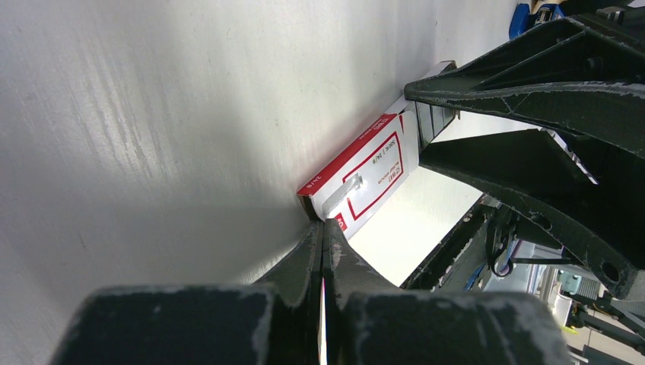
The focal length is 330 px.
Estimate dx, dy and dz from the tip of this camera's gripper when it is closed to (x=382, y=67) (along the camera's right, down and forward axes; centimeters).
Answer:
(3.0, -7.7, 1.7)

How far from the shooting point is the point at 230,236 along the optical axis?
11.8cm

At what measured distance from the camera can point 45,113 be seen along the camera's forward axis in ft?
0.239

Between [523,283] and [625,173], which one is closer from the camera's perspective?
[625,173]

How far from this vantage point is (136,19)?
8.2 centimetres

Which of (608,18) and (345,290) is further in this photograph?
(608,18)

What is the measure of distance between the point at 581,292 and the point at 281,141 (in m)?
1.520

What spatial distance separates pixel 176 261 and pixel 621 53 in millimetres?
171

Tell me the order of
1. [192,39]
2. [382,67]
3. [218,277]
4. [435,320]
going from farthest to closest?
[382,67] → [218,277] → [192,39] → [435,320]

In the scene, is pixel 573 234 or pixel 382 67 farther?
pixel 382 67

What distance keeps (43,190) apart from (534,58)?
18.1 cm

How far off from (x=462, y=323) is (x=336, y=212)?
0.116 metres

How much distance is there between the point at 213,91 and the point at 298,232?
7.0 centimetres

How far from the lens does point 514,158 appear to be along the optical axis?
0.172 meters

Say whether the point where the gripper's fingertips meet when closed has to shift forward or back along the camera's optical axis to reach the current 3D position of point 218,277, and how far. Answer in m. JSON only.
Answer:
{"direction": "back", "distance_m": 0.031}

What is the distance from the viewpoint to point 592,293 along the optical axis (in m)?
1.188

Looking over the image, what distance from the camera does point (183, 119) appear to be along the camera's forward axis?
0.096m

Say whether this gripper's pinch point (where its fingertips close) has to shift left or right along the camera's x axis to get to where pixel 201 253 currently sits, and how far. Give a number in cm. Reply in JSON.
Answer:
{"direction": "left", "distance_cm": 4.1}

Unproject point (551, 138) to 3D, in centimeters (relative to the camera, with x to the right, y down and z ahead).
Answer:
(12.4, -2.5, 18.0)

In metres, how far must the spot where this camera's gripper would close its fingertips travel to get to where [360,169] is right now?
0.030

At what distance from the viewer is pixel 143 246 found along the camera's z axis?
0.313 feet

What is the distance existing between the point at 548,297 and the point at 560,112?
1398 millimetres

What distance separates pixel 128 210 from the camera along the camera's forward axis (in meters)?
0.090

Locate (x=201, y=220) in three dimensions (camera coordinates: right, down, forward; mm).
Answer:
(-42, 12, 108)

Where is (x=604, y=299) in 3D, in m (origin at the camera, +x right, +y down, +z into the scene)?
(0.988, 0.416, 1.161)

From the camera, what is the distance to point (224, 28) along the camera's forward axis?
0.327 feet

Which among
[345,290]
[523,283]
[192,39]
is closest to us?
[345,290]
